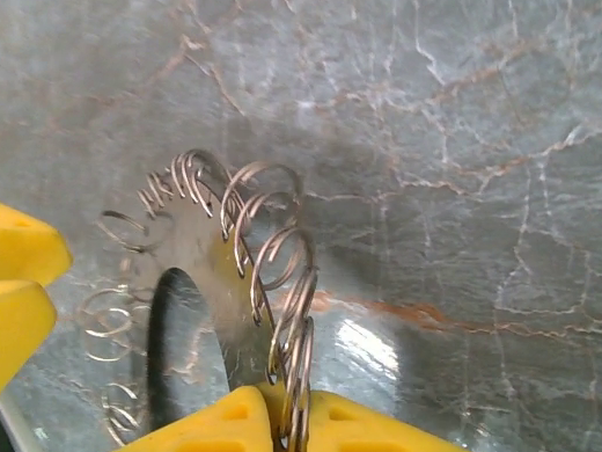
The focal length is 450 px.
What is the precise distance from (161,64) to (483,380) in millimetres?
159

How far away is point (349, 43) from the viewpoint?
0.124 meters

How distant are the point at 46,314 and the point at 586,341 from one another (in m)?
0.132

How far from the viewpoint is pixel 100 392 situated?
0.215 metres

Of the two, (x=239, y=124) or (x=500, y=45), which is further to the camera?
(x=239, y=124)

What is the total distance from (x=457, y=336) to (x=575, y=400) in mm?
26

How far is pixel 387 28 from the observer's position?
0.116 metres

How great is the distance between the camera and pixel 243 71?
0.492 ft

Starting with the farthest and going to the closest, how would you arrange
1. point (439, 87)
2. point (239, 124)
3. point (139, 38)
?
1. point (139, 38)
2. point (239, 124)
3. point (439, 87)

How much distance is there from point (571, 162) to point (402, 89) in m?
0.042

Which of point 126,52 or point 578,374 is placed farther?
point 126,52

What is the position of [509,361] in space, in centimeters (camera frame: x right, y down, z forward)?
(4.5, 2.9, 9.7)

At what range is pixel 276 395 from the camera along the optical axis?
0.085 metres

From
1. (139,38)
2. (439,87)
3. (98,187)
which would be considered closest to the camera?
(439,87)

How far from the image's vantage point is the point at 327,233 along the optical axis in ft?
0.420

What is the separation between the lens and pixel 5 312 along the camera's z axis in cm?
11.4

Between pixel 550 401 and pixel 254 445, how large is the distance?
6.3 centimetres

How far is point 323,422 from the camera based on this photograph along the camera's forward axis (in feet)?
0.246

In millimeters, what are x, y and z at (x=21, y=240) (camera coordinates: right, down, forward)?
(-95, 5, 151)

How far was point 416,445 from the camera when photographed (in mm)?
67

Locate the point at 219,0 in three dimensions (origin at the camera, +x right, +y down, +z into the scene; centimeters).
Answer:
(-2.8, -7.8, 15.8)

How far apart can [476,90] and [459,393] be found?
2.71 inches

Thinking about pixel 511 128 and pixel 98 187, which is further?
pixel 98 187
